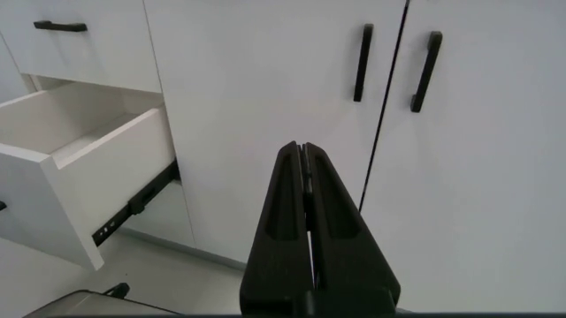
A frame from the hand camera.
Question: What's the length of the vector from the cupboard doors at pixel (264,79) to the point at (145,162)? I need it in millimeters.
Answer: 301 millimetres

Question: What's the range from the camera to the cupboard doors at pixel (264,79)? I need it in millimeters.
Answer: 470 millimetres

Question: Given the point at (523,284) and the point at (323,39), return the one farther from the camera.
Answer: the point at (523,284)

Question: Tell me how far into the scene the point at (52,94) sits, measured from the camera. I need it in millimeters.
Answer: 671 millimetres

Question: Which object has the greater depth, the point at (291,38) or the point at (145,162)?
Answer: the point at (145,162)

